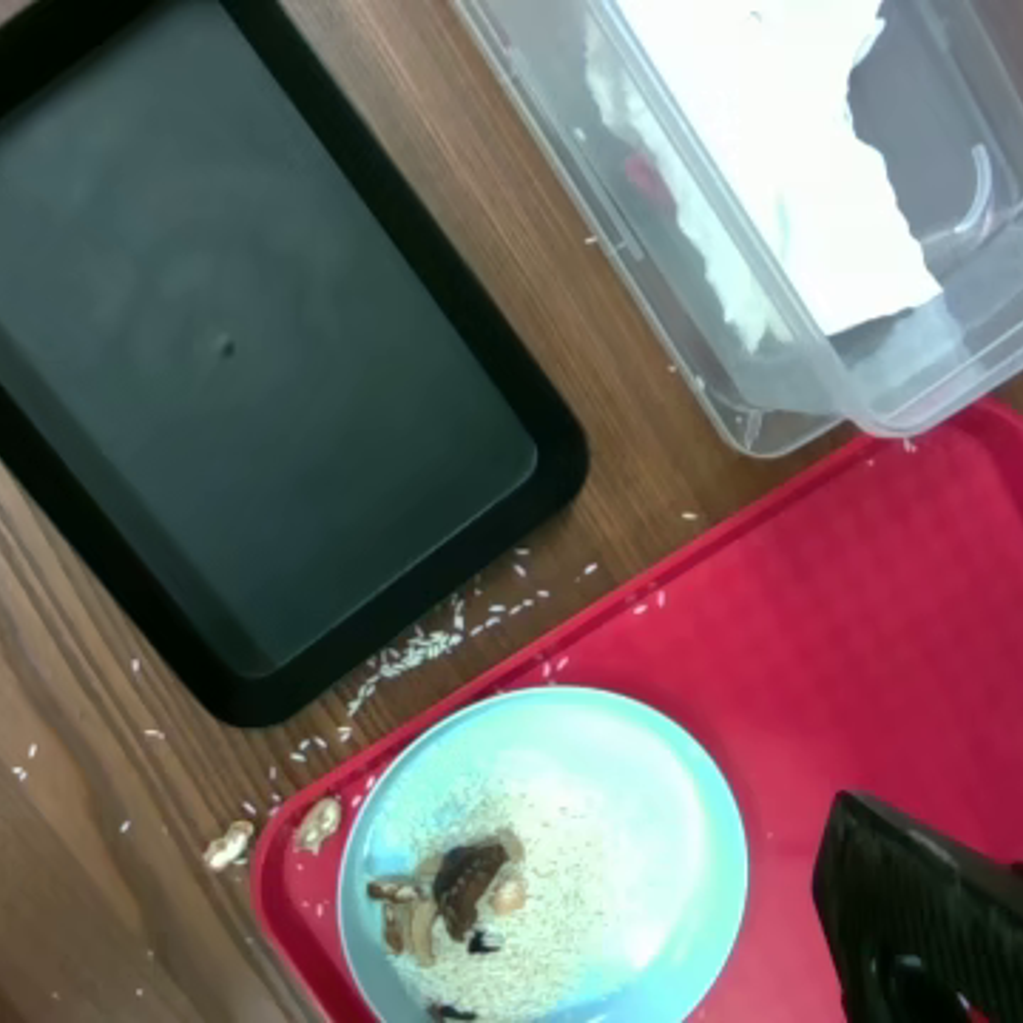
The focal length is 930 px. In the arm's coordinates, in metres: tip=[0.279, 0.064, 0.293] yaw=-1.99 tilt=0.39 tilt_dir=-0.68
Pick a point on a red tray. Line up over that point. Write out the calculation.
Red tray: pixel (882, 643)
Going straight down, the gripper lands at: (298, 534)
Offset right in the picture ≈ 0.274 m
Offset up in the picture ≈ -0.053 m
Picture right, in the arm's axes = (cos(yaw), sin(yaw)) = (cos(-1.99), sin(-1.99)) = (-0.407, -0.913)
Picture up, in the arm's axes = (-sin(yaw), cos(yaw)) = (0.913, -0.407)
Move = offset right * picture right + offset up * picture up = 0.274 * (-0.407, -0.913) + (-0.053) * (0.913, -0.407) = (-0.160, -0.229) m
New position = tip + move = (0.279, 0.064) + (-0.160, -0.229) = (0.119, -0.165) m
Distance to move = sqrt((-0.160)^2 + (-0.229)^2) = 0.279 m
Already lined up (within 0.02 m)? 0.279 >= 0.02, so no
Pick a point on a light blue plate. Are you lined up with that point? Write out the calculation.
Light blue plate: pixel (618, 748)
Going straight down, the gripper lands at: (298, 534)
Offset right in the picture ≈ 0.146 m
Offset up in the picture ≈ -0.098 m
Picture right, in the arm's axes = (cos(yaw), sin(yaw)) = (cos(-1.99), sin(-1.99)) = (-0.407, -0.913)
Picture up, in the arm's axes = (-sin(yaw), cos(yaw)) = (0.913, -0.407)
Move = offset right * picture right + offset up * picture up = 0.146 * (-0.407, -0.913) + (-0.098) * (0.913, -0.407) = (-0.149, -0.093) m
New position = tip + move = (0.279, 0.064) + (-0.149, -0.093) = (0.130, -0.029) m
Distance to move = sqrt((-0.149)^2 + (-0.093)^2) = 0.176 m
Lined up (within 0.02 m)? 0.176 >= 0.02, so no
